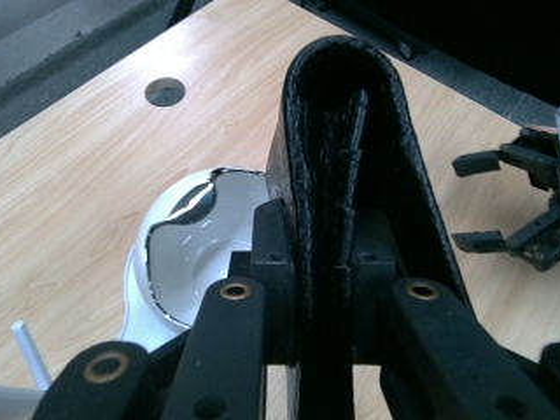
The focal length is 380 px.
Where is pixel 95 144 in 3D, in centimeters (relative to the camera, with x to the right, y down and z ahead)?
(-20.8, -7.4, 42.0)

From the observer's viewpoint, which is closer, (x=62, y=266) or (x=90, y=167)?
(x=62, y=266)

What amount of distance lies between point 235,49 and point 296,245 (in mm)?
483

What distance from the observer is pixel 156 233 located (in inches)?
10.05

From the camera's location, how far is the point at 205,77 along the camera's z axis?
18.90 inches

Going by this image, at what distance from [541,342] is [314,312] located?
36.7 cm

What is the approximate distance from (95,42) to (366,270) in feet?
5.135

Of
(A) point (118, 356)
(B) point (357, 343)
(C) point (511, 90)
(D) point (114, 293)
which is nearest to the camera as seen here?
(A) point (118, 356)

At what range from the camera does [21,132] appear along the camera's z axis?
0.421m

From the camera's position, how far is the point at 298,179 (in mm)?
86

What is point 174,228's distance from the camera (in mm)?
260

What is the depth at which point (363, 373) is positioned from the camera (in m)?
0.326

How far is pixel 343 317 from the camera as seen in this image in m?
0.079

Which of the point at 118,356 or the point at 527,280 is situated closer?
the point at 118,356

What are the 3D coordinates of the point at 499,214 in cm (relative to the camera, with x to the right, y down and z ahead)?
(23.6, 0.5, 41.4)

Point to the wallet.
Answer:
(347, 158)

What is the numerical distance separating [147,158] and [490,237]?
346mm

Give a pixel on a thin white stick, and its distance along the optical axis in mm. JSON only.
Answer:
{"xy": [30, 349], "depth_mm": 224}

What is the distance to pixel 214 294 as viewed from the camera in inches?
2.83
